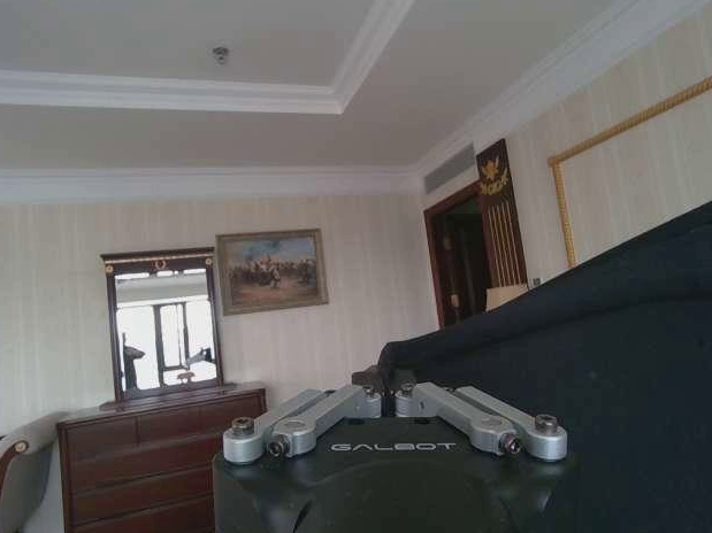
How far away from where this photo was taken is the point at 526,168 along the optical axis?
2.74 meters

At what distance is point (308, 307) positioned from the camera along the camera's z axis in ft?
11.61

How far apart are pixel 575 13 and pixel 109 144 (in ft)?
8.67

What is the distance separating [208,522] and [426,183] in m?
2.94

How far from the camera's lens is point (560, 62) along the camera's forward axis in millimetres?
2416

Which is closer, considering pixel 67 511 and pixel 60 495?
pixel 67 511

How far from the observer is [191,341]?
317.2 centimetres

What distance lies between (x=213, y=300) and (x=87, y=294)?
81.8 cm

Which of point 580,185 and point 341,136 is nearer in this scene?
point 580,185

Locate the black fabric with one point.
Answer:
(606, 373)

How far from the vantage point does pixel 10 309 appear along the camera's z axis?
2886 millimetres

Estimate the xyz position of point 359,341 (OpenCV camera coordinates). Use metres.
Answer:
(0.028, 0.604, 3.626)

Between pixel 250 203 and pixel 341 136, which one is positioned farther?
pixel 250 203

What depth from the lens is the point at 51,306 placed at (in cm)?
296.4

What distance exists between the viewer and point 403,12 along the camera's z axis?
1.94m

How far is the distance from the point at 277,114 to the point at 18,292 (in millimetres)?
2047

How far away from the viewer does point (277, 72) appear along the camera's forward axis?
247.8cm

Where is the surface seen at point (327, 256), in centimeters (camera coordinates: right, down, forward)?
(-23.0, -7.7, 364.9)
